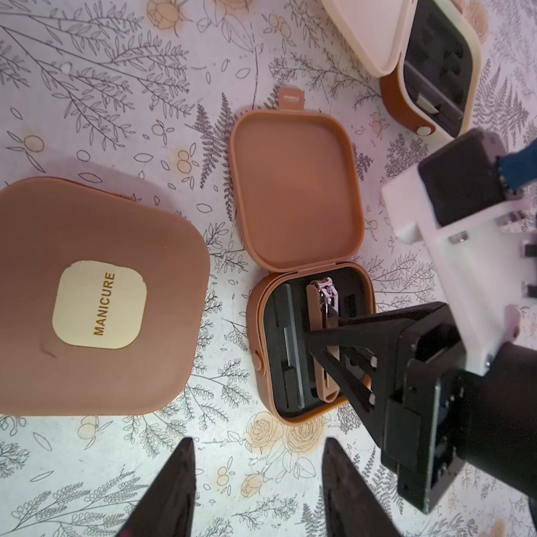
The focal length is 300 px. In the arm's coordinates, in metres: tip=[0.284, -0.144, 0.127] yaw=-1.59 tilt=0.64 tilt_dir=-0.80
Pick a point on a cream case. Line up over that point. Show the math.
Cream case: pixel (368, 28)
Going straight down, the gripper lands at: (192, 368)
Error right in the picture ≈ 0.129 m
Error up in the picture ≈ 0.217 m
Picture right, in the arm's axes = (cos(yaw), sin(yaw)) = (cos(-1.59), sin(-1.59)) = (-0.019, -1.000)
Picture up, in the arm's axes = (-sin(yaw), cos(yaw)) = (1.000, -0.019)
Move = error right * picture right + error up * picture up = 0.129 * (-0.019, -1.000) + 0.217 * (1.000, -0.019) = (0.215, -0.133) m
New position = tip + move = (0.284, -0.144) + (0.215, -0.133) = (0.499, -0.277) m
Length of the move = sqrt(0.215^2 + (-0.133)^2) = 0.253 m
Lined up before the move (within 0.02 m)? 0.253 >= 0.02, so no
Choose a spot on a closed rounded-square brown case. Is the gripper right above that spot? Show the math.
Closed rounded-square brown case: pixel (81, 297)
Going straight down, the gripper lands at: (192, 368)
Error right in the picture ≈ -0.054 m
Error up in the picture ≈ 0.040 m
Picture right, in the arm's axes = (cos(yaw), sin(yaw)) = (cos(-1.59), sin(-1.59)) = (-0.019, -1.000)
Picture up, in the arm's axes = (-sin(yaw), cos(yaw)) = (1.000, -0.019)
Move = error right * picture right + error up * picture up = -0.054 * (-0.019, -1.000) + 0.040 * (1.000, -0.019) = (0.041, 0.053) m
New position = tip + move = (0.284, -0.144) + (0.041, 0.053) = (0.325, -0.091) m
Length of the move = sqrt(0.041^2 + 0.053^2) = 0.067 m
Lined up (within 0.02 m)? 0.067 >= 0.02, so no
